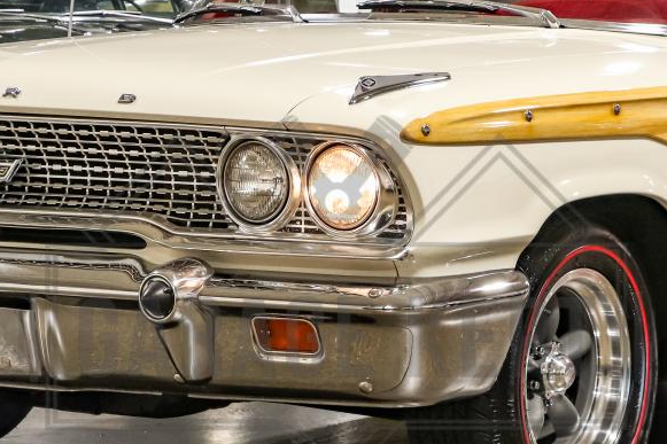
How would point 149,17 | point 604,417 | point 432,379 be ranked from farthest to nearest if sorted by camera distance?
1. point 149,17
2. point 604,417
3. point 432,379

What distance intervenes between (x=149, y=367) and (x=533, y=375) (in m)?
0.83

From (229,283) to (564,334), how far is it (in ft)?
2.83

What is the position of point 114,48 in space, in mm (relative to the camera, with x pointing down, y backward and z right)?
(-380, -3953, -480)

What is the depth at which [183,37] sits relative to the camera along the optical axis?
4210 millimetres

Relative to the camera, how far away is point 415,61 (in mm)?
3646

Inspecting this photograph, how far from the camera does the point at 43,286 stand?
137 inches

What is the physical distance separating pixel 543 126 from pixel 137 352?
89 cm

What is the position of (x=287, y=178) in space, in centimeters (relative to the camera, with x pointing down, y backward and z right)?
(-8, -334, -8)

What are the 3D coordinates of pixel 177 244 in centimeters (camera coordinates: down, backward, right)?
(4, -342, -30)

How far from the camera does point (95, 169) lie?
11.6 feet

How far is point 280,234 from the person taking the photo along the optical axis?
3.35 metres

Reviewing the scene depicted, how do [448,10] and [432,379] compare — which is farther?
[448,10]

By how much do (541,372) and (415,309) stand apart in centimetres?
63

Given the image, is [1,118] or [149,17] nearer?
[1,118]

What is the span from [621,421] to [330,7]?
4.47 ft

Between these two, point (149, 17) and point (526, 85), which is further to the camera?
point (149, 17)

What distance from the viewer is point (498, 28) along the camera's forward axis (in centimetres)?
420

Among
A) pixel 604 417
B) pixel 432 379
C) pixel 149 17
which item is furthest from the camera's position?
pixel 149 17

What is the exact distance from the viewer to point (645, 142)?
371 centimetres

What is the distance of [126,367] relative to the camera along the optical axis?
3.47 metres

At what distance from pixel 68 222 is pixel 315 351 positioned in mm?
572

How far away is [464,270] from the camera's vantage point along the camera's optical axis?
3339 millimetres
